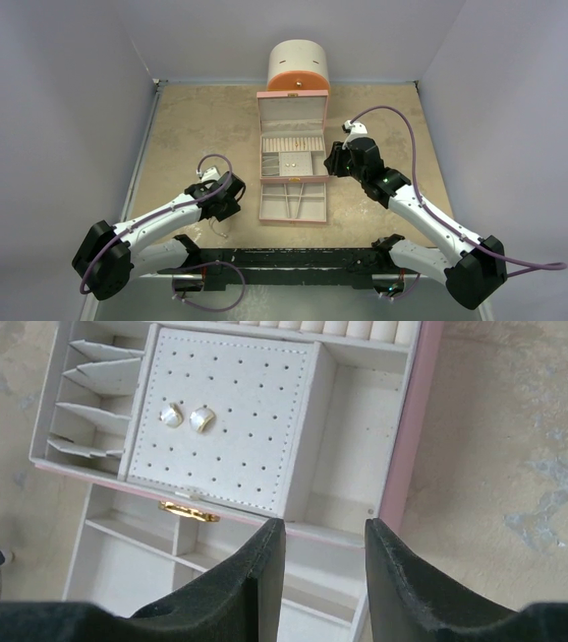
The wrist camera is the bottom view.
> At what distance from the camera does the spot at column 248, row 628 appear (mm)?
Around 80 mm
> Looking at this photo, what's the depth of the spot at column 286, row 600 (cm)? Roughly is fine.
Around 28 cm
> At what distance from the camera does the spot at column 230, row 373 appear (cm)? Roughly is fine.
Around 25 cm
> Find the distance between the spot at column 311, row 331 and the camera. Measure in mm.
Around 243 mm
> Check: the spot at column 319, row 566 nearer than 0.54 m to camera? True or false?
True
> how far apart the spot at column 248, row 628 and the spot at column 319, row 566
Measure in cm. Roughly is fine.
Around 22 cm
